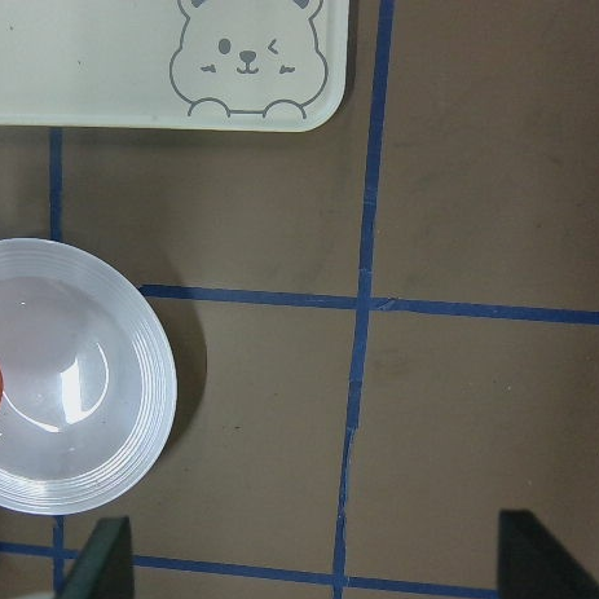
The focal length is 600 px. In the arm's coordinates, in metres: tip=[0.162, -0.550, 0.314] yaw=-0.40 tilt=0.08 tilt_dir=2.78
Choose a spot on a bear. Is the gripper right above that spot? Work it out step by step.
Bear: at (247, 57)
Going straight down, the gripper lands at: (317, 337)
Gap right in the image ≈ -0.048 m
Gap up in the image ≈ 0.210 m
Image right, in the arm's axes = (cos(yaw), sin(yaw)) = (cos(-0.40), sin(-0.40)) = (0.921, -0.389)
Image up, in the arm's axes = (-sin(yaw), cos(yaw)) = (0.389, 0.921)
Move = gap right × image right + gap up × image up = -0.048 × (0.921, -0.389) + 0.210 × (0.389, 0.921) = (0.037, 0.212) m
Goal = tip + move = (0.162, -0.550) + (0.037, 0.212) = (0.199, -0.338) m
Distance to move = √(0.037² + 0.212²) = 0.215 m
Lined up (within 0.02 m)? 0.215 ≥ 0.02, so no
